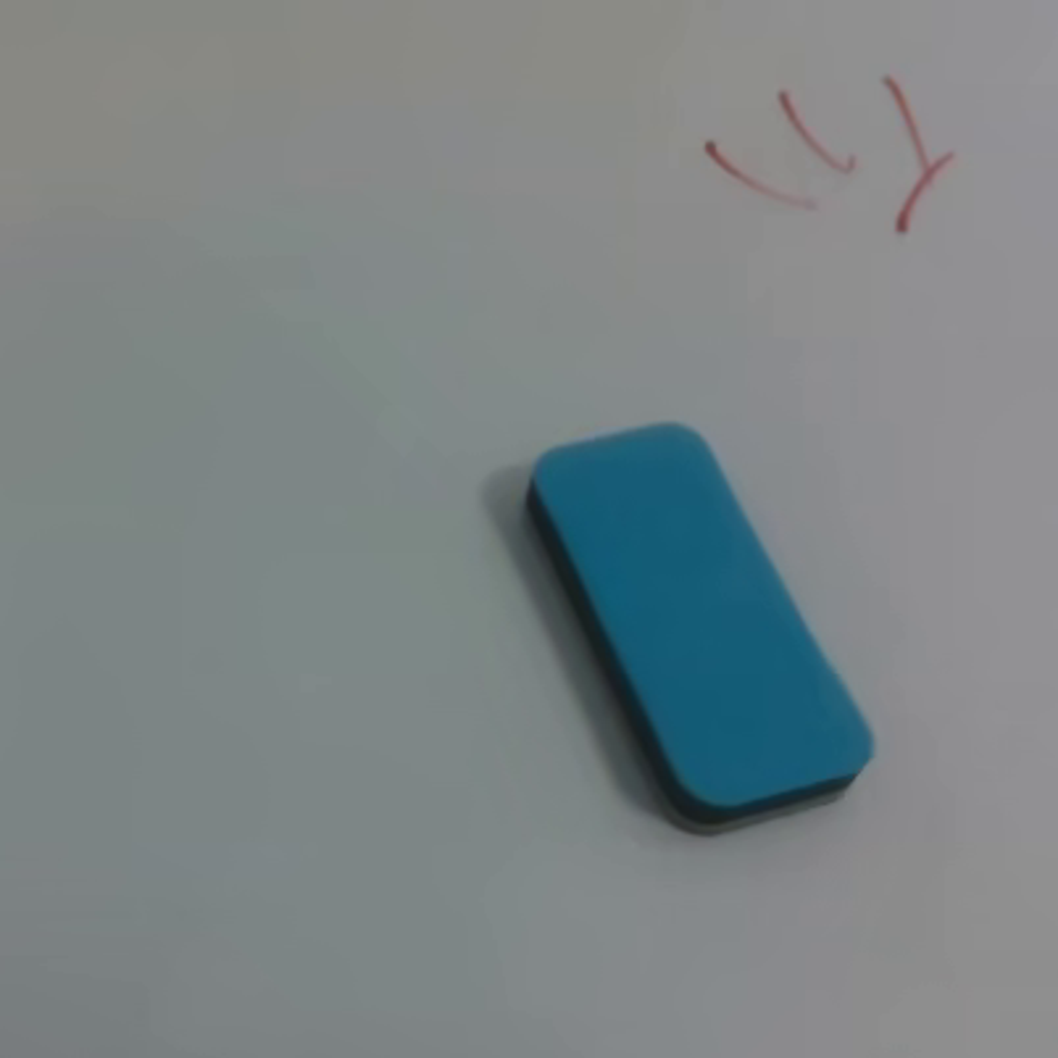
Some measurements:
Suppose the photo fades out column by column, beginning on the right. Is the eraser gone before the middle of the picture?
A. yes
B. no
A
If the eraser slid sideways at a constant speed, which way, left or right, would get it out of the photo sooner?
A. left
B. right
B
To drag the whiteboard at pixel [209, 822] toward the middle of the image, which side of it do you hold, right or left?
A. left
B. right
B
